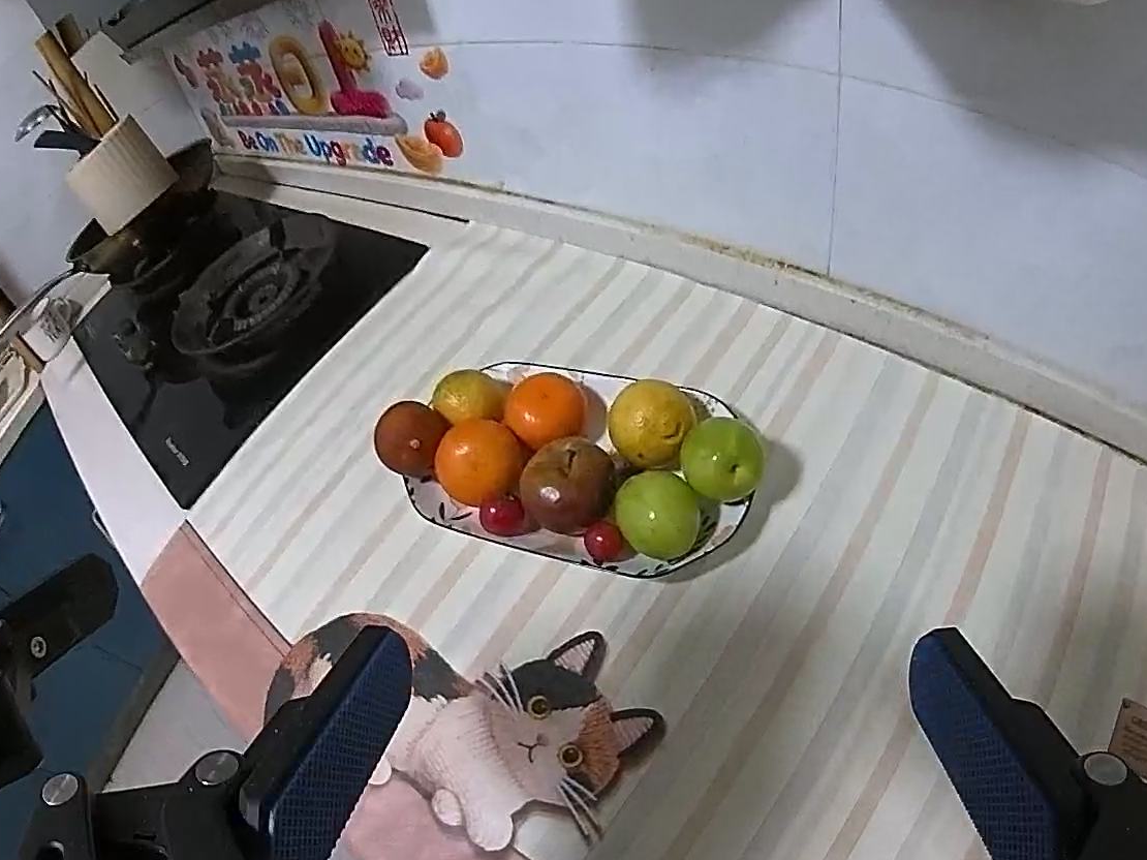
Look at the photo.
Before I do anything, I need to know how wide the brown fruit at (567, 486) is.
65 mm.
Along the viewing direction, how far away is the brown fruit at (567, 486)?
408 mm.
